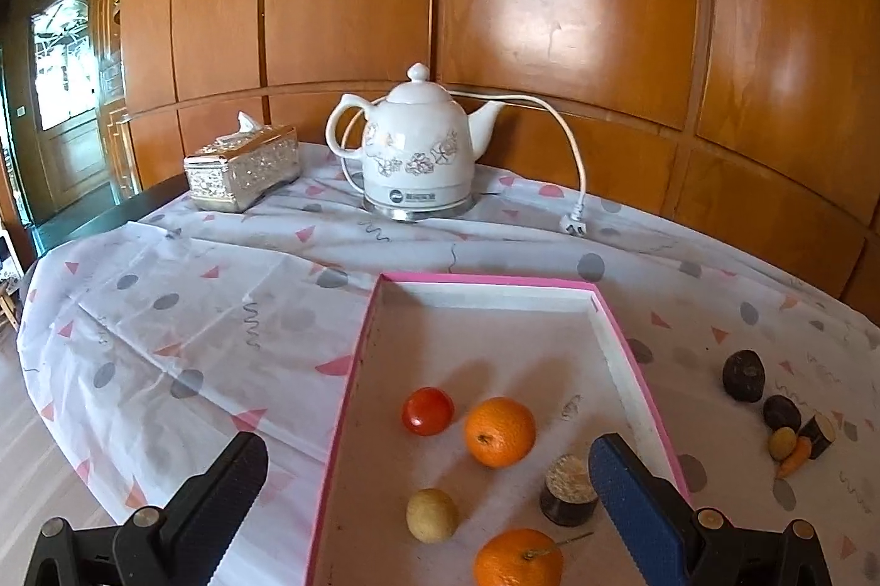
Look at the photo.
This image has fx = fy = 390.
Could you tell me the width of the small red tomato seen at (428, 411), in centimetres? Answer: 2.8 centimetres
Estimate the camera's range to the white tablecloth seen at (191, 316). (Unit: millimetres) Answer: 319 millimetres
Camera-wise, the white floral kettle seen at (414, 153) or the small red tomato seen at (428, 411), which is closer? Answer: The small red tomato
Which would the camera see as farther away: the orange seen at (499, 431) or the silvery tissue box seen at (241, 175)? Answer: The silvery tissue box
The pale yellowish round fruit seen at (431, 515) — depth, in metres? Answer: 0.166 metres
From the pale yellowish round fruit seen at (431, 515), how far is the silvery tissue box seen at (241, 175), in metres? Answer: 0.529 metres
